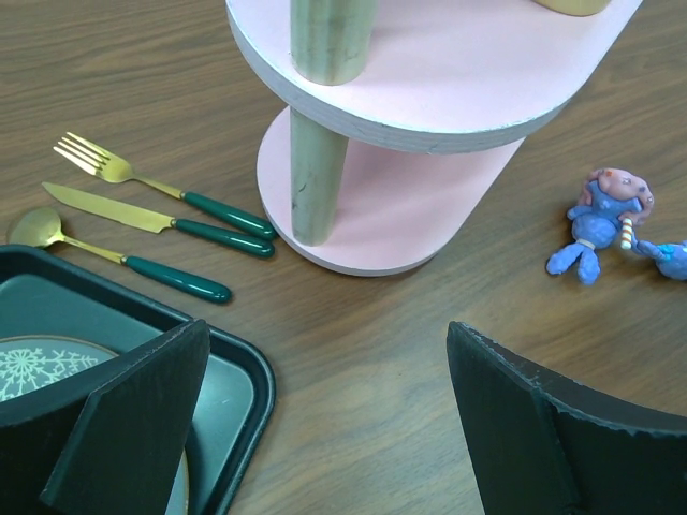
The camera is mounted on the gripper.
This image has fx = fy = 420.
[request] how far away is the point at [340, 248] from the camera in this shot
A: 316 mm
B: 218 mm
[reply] A
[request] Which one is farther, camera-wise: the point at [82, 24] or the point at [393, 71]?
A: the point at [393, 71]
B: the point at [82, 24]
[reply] B
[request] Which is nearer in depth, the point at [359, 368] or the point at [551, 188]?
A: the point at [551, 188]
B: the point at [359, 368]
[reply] B
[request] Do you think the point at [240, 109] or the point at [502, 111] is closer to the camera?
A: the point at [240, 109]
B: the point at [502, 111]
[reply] B
